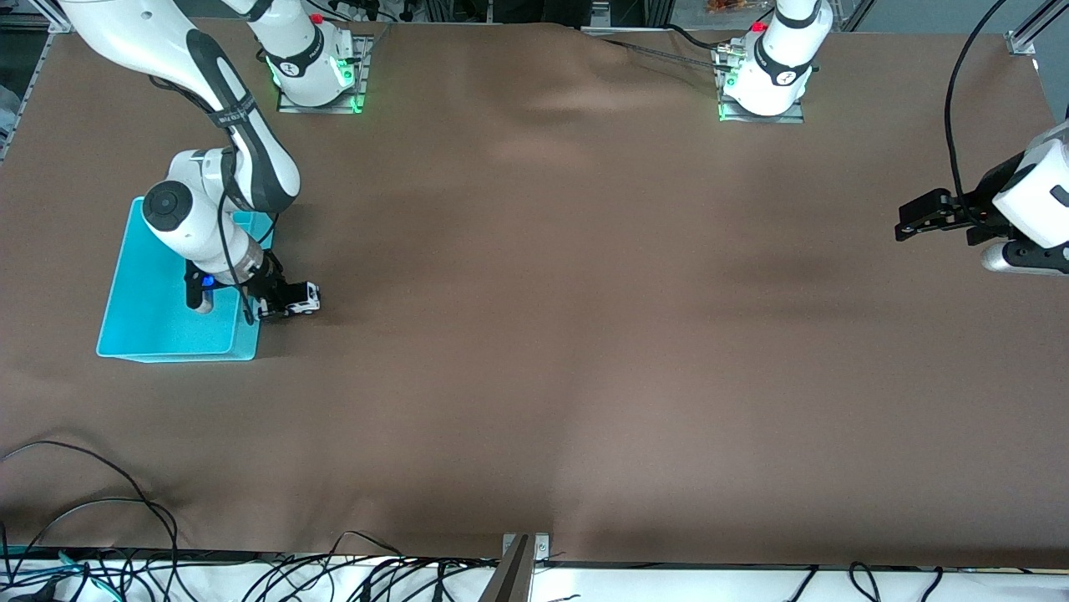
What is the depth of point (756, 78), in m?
1.184
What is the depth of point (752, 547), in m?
0.958
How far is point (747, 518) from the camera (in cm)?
97.4
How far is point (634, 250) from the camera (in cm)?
114.3
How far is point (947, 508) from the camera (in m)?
0.983
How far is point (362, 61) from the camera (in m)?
1.299
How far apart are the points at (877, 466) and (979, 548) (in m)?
0.206
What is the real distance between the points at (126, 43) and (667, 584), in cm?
111.0
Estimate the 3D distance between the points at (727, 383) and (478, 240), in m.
0.575
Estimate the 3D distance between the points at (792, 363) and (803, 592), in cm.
40.2
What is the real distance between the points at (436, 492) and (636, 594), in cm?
39.2
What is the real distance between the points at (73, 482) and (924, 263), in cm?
171.0
